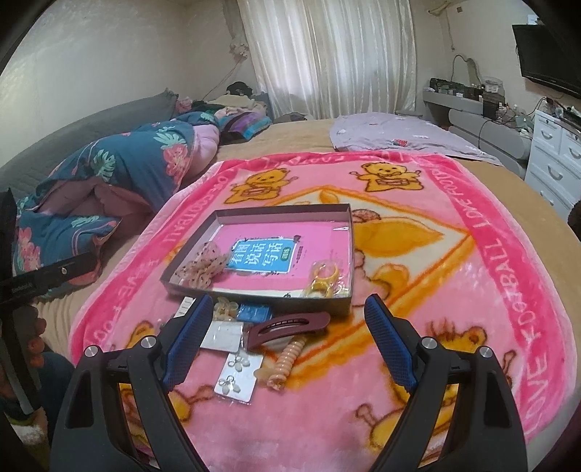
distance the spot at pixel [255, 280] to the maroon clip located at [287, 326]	0.118 meters
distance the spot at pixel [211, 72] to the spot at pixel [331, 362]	3.184 meters
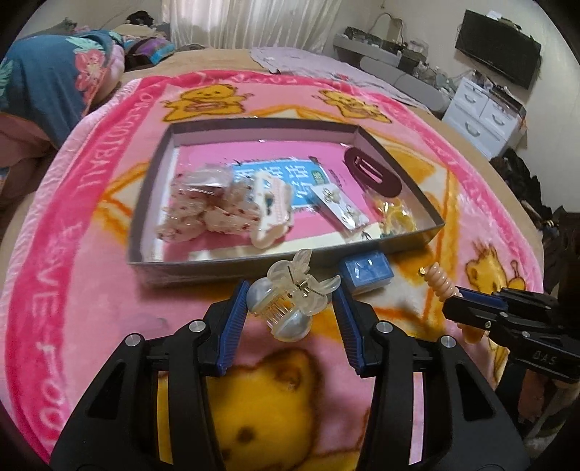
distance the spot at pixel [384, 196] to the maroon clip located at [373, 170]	0.038 meters
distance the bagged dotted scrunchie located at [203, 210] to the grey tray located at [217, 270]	0.056 meters
